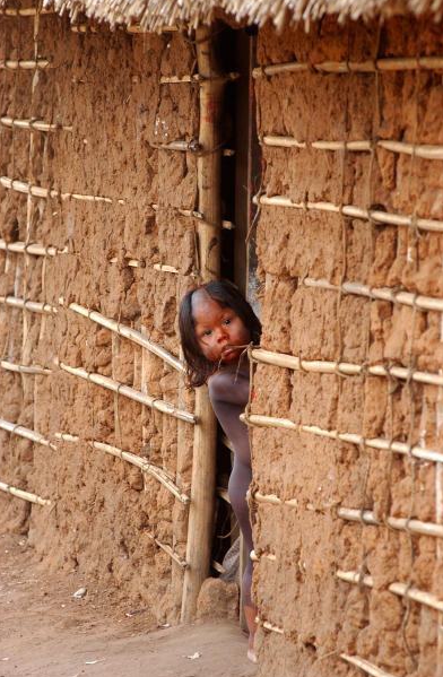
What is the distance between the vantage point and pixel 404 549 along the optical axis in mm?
8584

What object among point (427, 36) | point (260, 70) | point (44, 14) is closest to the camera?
point (427, 36)

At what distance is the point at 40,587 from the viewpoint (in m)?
13.7

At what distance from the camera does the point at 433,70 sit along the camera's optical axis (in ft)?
26.7

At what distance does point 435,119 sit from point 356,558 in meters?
1.66

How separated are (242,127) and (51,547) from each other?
135 inches

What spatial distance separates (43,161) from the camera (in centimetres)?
1414

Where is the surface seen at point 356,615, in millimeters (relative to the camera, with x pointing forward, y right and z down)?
(9067, 435, 892)

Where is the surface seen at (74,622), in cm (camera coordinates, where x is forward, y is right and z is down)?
(1269, -66, 128)

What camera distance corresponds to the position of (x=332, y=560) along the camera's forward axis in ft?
30.5

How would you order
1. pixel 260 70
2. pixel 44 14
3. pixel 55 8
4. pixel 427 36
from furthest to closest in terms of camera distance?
pixel 44 14
pixel 55 8
pixel 260 70
pixel 427 36

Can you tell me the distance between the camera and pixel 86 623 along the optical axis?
12642mm

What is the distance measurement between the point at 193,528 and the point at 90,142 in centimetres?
215

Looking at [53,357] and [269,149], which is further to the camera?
[53,357]

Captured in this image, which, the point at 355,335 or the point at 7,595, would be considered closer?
the point at 355,335

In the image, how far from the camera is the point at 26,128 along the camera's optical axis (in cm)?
1434

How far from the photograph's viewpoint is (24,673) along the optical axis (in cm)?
1155

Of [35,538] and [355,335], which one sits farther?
[35,538]

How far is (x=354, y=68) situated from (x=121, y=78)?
3.77 m

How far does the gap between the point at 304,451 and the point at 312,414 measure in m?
0.20

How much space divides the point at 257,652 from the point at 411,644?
1847 mm

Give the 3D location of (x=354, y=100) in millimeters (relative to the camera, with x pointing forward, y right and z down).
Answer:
(8848, 417, -749)

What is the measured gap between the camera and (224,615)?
11.6m
